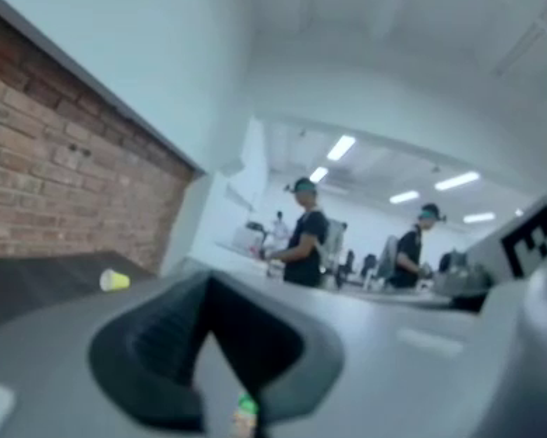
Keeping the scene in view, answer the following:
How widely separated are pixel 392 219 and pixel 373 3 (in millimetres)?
6455

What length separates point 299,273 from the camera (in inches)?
66.83

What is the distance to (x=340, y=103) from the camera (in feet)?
5.641

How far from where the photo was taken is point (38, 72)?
0.826 ft

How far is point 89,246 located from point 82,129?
528 mm

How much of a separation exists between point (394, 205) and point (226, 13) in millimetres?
7316

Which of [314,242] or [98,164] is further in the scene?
[314,242]

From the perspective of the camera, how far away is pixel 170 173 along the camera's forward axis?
125.2 centimetres

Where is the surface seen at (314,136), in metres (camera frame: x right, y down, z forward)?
(0.865, -1.560, 4.041)

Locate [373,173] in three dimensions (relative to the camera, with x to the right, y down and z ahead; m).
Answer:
(2.684, -1.094, 5.588)

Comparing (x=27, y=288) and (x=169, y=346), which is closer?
(x=169, y=346)

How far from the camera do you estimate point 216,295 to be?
0.352 ft

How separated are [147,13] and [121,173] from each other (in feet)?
2.329

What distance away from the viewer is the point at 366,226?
683.9 centimetres

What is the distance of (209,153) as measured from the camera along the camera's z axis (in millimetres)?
1497

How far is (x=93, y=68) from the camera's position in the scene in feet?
1.143

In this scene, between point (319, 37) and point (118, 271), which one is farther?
point (319, 37)

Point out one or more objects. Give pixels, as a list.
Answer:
- green cup (247,407)
